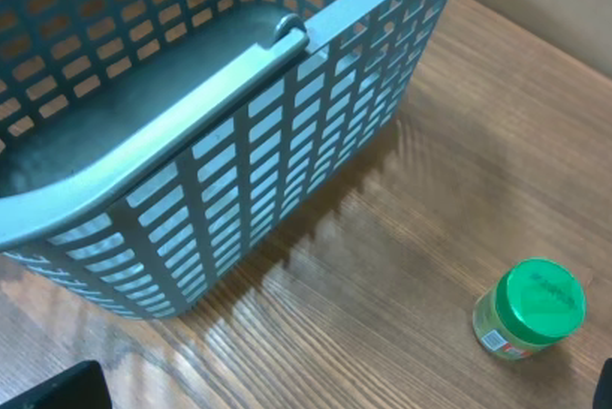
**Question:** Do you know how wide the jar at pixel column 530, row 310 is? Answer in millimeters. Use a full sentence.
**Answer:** Width-wise, the jar at pixel column 530, row 310 comes in at 62mm.

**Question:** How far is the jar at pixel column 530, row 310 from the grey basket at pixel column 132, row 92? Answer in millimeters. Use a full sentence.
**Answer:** The 3D distance between the jar at pixel column 530, row 310 and the grey basket at pixel column 132, row 92 comes to 440mm.

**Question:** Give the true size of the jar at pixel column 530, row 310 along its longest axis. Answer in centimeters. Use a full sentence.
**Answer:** Measured along its longest side, the jar at pixel column 530, row 310 is about 9.5cm.

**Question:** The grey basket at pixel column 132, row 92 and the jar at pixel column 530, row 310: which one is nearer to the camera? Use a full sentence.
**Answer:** Between the grey basket at pixel column 132, row 92 and the jar at pixel column 530, row 310, the one more in the foreground is the jar.

